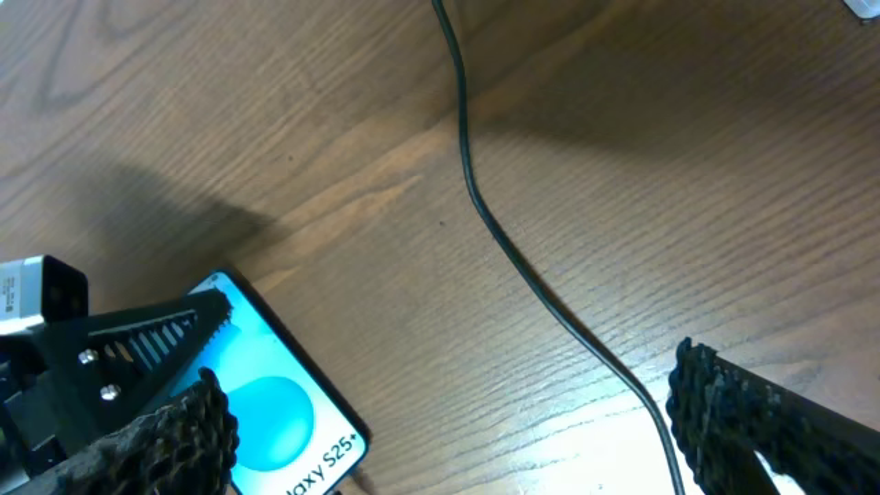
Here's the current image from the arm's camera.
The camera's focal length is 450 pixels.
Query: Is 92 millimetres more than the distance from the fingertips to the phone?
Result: no
